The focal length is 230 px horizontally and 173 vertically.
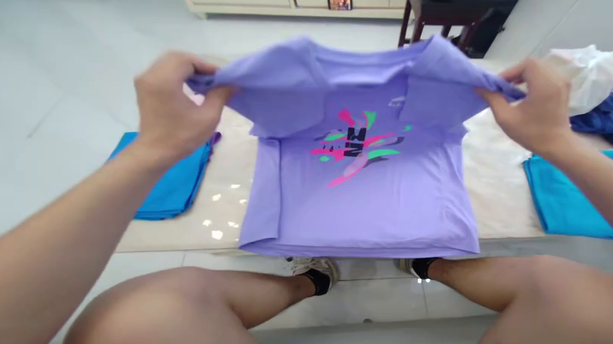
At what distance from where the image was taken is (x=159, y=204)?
1.598 ft

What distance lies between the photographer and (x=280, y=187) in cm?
49.4

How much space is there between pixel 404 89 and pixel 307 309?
33.92 inches

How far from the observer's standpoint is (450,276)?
0.408m

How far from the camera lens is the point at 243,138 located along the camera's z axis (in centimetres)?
57.9

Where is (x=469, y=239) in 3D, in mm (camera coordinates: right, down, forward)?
(286, 159, 344)

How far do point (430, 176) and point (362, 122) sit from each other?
0.207 meters

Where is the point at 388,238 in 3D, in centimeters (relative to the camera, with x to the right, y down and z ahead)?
(14.5, 16.0, 38.4)

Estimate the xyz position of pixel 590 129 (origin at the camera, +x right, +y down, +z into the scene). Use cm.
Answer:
(65.6, -14.2, 40.9)

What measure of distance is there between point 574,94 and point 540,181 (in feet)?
0.889

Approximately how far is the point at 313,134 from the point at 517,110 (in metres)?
0.378

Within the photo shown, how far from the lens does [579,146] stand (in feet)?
0.627

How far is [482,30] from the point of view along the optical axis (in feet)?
2.907

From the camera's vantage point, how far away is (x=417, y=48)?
27.1 cm

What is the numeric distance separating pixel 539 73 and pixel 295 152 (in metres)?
0.434

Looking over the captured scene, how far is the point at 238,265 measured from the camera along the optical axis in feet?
2.700

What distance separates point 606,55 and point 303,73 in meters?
0.640

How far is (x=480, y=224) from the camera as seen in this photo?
363 mm
